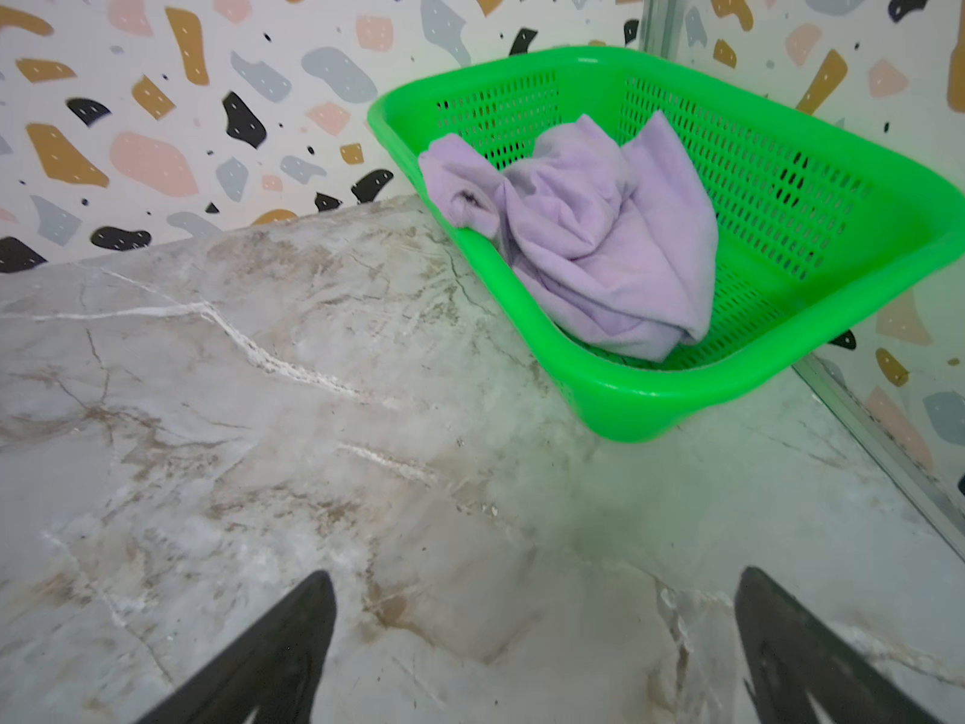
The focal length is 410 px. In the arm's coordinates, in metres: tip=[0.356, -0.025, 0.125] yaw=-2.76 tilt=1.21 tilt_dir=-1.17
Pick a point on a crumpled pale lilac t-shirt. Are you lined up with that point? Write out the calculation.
Crumpled pale lilac t-shirt: pixel (598, 245)
Going straight down, the gripper lands at: (546, 668)
Error right in the picture ≈ 0.043 m
Error up in the picture ≈ 0.214 m
Picture right, in the arm's axes = (cos(yaw), sin(yaw)) = (cos(-2.76), sin(-2.76)) = (-0.928, -0.372)
Picture up, in the arm's axes = (-sin(yaw), cos(yaw)) = (0.372, -0.928)
Move = error right · picture right + error up · picture up = 0.043 · (-0.928, -0.372) + 0.214 · (0.372, -0.928) = (0.040, -0.215) m
Target = tip + move = (0.356, -0.025) + (0.040, -0.215) = (0.396, -0.240) m
Length of the move = √(0.040² + (-0.215)²) = 0.219 m
Lined up (within 0.02 m)? 0.219 ≥ 0.02, so no
